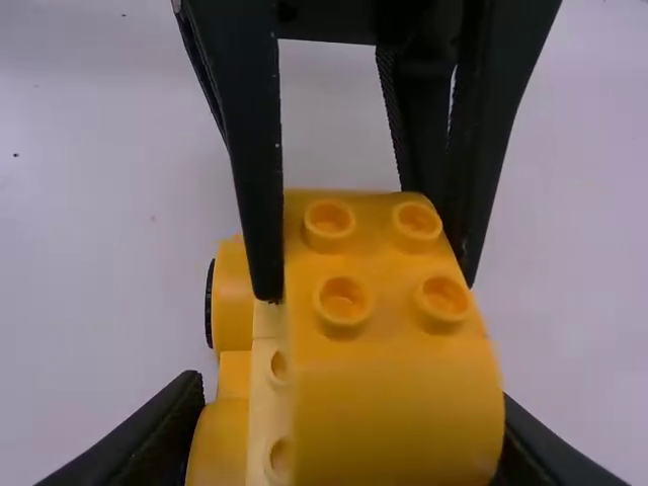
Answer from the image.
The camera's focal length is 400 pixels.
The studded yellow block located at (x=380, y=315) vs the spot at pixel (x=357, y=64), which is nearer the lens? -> studded yellow block located at (x=380, y=315)
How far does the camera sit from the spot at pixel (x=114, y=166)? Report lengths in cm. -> 17
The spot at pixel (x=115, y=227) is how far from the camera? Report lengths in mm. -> 147
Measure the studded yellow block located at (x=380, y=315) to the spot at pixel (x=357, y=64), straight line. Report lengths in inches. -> 9
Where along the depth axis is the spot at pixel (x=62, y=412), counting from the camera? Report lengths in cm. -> 11
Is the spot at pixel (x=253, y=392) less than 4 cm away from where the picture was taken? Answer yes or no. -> no
